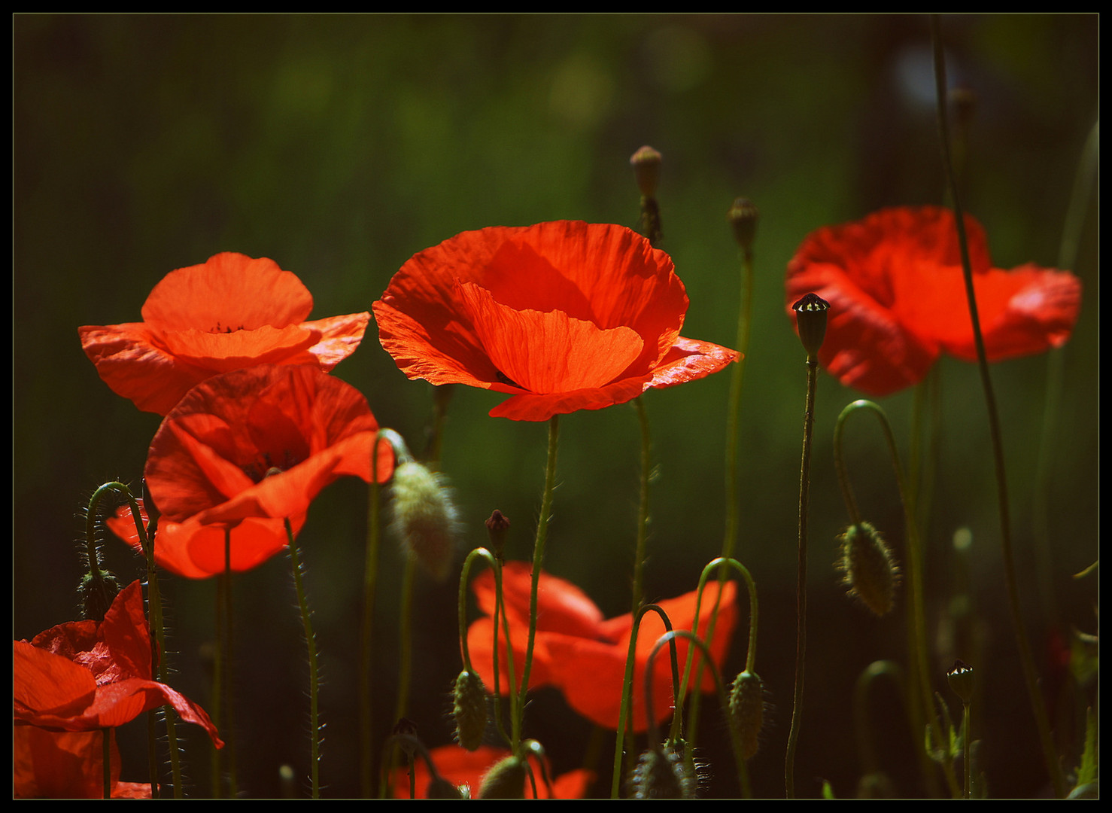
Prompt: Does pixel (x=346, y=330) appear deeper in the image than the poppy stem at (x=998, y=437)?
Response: yes

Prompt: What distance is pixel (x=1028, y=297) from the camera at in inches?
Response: 15.5 inches

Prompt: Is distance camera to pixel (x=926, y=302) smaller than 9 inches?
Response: no

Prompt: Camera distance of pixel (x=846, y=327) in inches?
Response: 14.8 inches

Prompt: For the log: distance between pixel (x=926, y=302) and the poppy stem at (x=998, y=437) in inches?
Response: 4.4 inches

